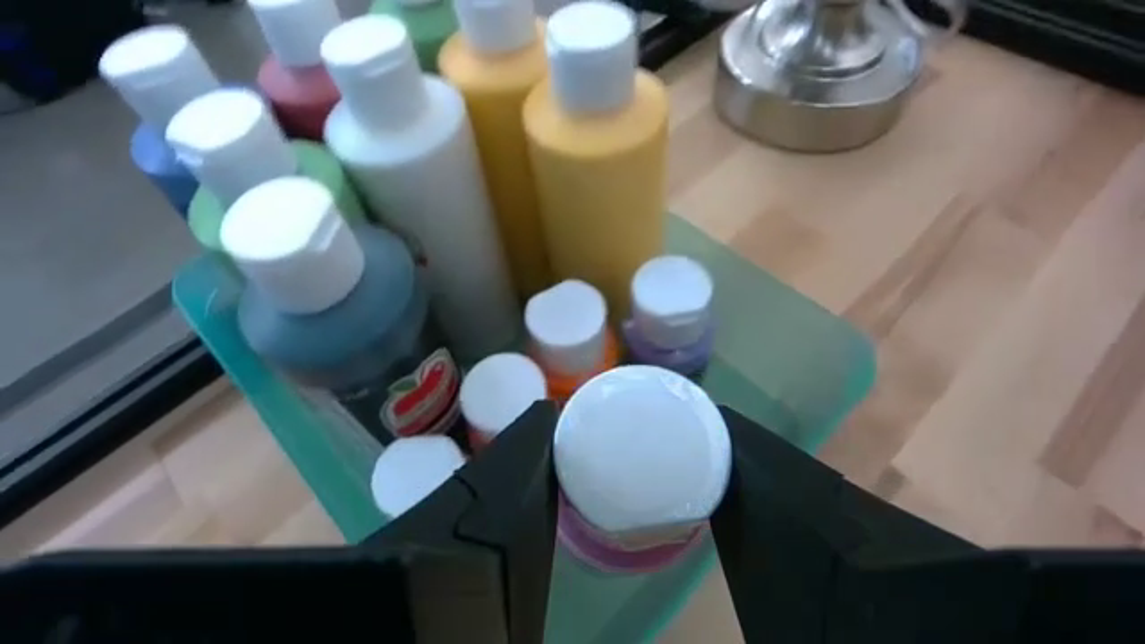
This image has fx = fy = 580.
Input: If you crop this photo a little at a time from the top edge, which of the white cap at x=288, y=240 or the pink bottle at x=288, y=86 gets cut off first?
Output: The pink bottle.
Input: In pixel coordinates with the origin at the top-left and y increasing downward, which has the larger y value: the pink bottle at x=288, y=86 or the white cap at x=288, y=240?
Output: The white cap.
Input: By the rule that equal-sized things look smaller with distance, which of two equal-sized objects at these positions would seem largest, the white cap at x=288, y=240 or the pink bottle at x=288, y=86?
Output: The white cap.
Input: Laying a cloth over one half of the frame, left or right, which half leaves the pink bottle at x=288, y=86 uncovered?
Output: Right.
